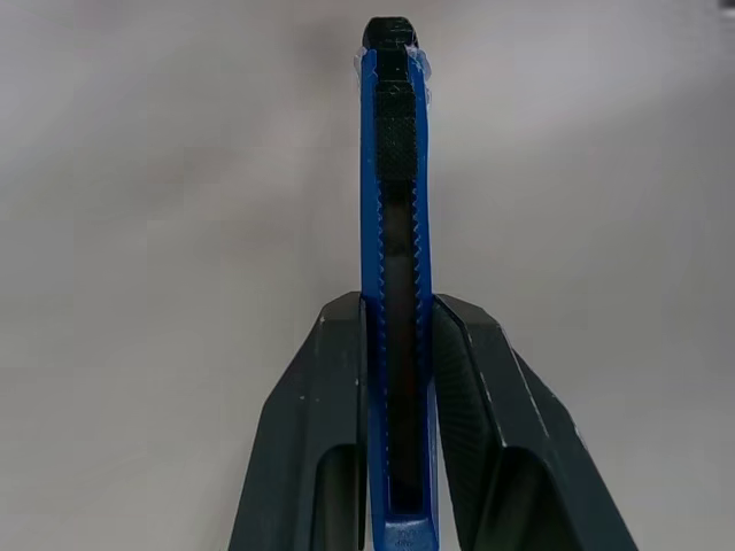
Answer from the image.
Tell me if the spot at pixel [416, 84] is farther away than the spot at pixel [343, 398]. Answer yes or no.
yes
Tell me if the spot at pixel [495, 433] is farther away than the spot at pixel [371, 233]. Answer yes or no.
no
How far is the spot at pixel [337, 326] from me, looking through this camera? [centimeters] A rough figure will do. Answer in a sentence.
It's 8 centimetres away.
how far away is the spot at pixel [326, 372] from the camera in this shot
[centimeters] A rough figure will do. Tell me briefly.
Close to 7 centimetres.
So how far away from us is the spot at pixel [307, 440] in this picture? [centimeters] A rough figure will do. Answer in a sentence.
It's roughly 6 centimetres from the lens.
